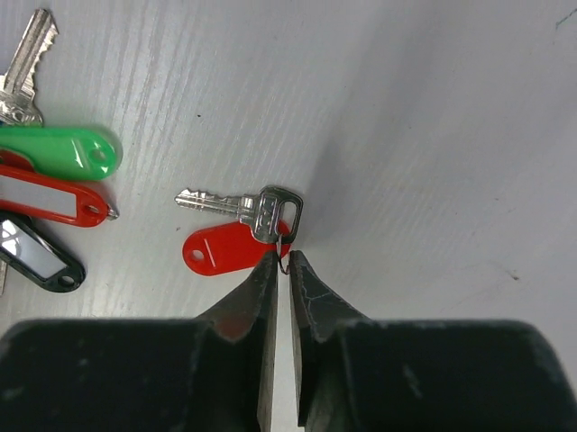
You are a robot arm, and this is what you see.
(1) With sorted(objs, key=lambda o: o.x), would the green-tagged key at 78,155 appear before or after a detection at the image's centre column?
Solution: Before
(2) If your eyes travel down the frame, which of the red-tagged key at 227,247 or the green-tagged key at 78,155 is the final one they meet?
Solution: The red-tagged key
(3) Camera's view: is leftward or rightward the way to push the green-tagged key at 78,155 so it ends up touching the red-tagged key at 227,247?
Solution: Rightward
